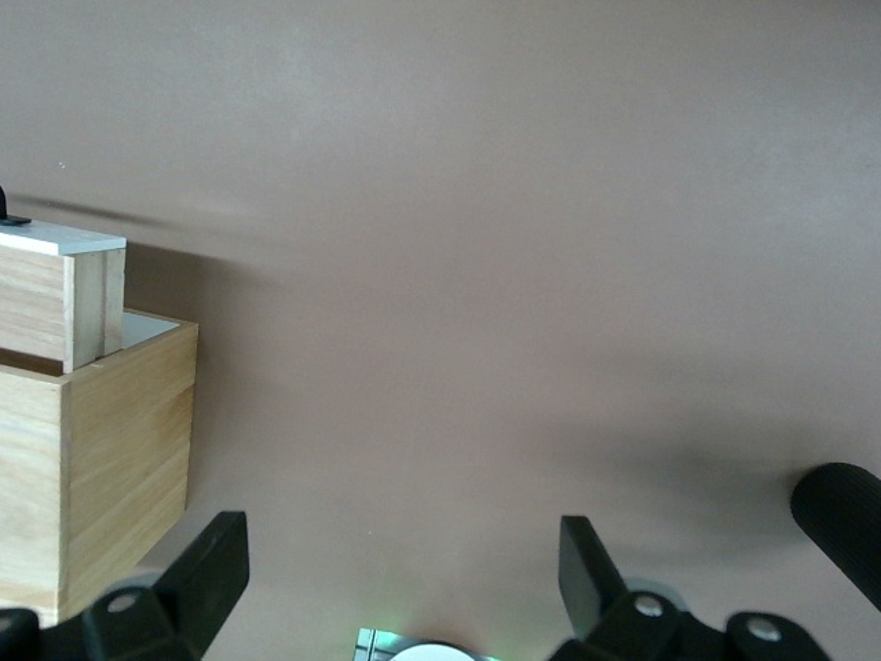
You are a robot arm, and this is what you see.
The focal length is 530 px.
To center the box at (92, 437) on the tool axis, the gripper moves 29 cm left and 7 cm down.
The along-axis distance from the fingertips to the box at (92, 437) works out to 29 cm.
